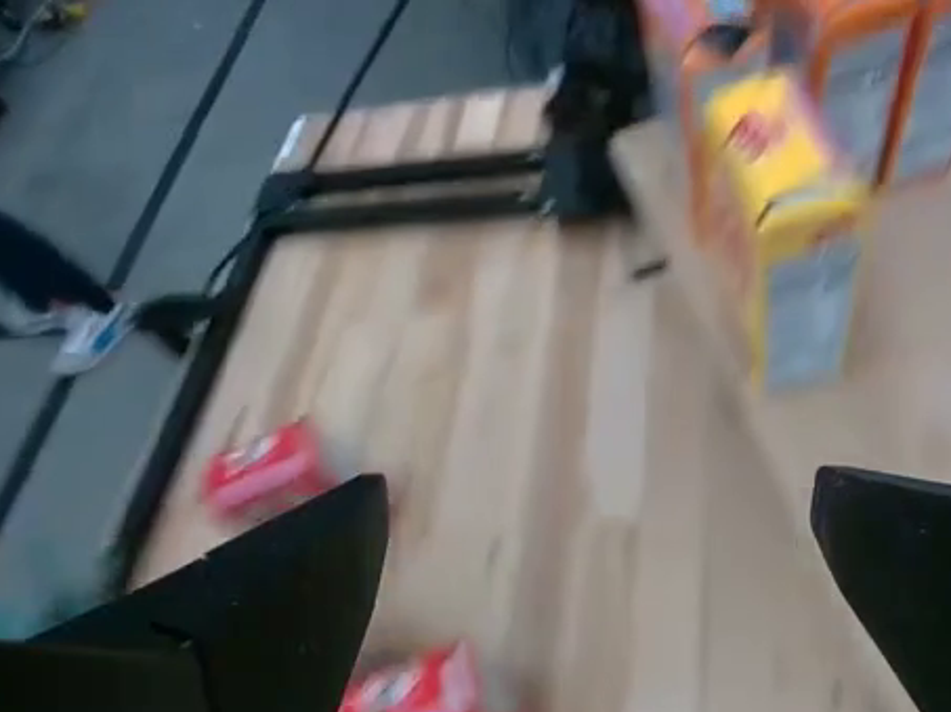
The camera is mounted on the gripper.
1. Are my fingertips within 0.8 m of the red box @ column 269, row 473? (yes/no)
Yes.
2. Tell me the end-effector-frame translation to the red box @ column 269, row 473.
The fingertips will meet the red box @ column 269, row 473 after a gripper-frame move of 0.175 m left, 0.140 m down and 0.277 m forward.
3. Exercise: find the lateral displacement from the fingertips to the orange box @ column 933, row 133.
About 0.191 m right.
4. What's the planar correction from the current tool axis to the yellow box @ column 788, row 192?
The in-plane displacement from the gripper axis to the yellow box @ column 788, row 192 amounts to 0.082 m right and 0.036 m up.
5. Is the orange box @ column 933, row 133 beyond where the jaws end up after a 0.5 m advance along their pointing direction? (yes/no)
No.
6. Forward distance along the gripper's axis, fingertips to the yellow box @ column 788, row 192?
I'd say 0.161 m.
